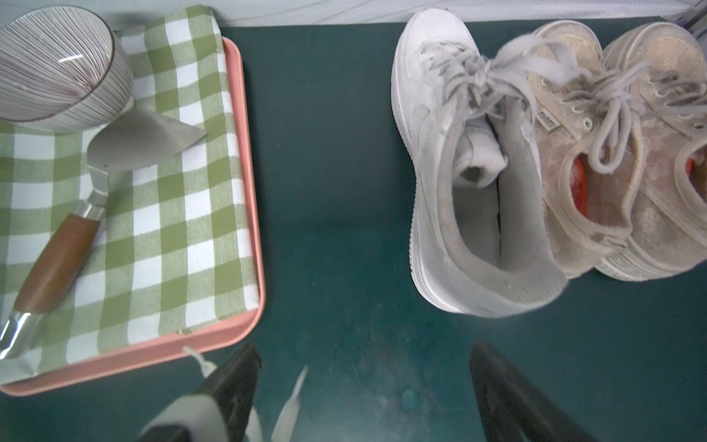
**Question:** How far does the camera sit from the checked cloth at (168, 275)?
**Answer:** 22.3 cm

**Question:** State whether the checked cloth appears left or right of the gripper.
**Answer:** left

**Question:** Please report the distance between the lens and the tongue.
**Answer:** 16.3 cm

